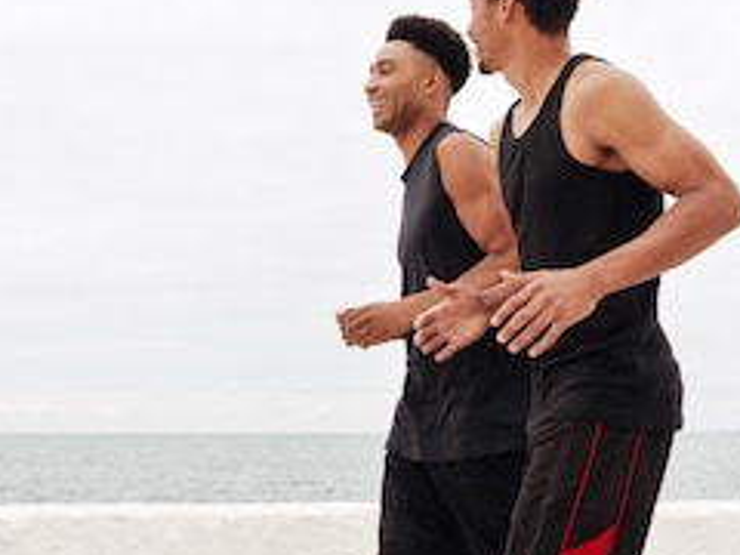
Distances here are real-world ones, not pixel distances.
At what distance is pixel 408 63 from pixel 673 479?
264 ft

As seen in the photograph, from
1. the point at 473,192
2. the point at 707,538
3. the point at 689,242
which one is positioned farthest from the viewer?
the point at 707,538

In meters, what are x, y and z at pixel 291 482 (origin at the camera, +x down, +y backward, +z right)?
(10.06, -76.43, -3.86)

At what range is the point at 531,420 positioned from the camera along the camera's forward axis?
2.93 metres

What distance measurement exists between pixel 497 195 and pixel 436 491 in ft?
2.17

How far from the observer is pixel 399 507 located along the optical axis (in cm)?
349

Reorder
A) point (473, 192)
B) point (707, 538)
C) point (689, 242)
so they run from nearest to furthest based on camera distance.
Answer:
point (689, 242)
point (473, 192)
point (707, 538)

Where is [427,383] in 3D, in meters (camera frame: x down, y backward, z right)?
(0.23, -3.42, 0.12)

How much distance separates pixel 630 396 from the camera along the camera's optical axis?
2.84 metres

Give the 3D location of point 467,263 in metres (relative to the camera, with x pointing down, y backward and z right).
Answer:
(-0.03, -3.43, 0.21)

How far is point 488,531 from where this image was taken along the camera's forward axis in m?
3.27

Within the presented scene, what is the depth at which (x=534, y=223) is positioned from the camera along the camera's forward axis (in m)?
2.92

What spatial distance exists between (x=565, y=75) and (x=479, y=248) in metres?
0.61

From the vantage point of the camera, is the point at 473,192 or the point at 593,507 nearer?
the point at 593,507

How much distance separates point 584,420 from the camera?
281cm

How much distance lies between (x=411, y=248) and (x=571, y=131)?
730mm

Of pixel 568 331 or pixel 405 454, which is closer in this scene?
pixel 568 331

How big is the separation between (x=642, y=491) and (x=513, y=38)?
0.89 meters

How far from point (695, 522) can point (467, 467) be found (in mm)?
2262

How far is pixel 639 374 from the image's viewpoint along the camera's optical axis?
2.87 m

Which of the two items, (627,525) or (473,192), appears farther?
(473,192)

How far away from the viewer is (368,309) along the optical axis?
10.8ft

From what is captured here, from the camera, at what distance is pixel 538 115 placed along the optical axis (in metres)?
2.92
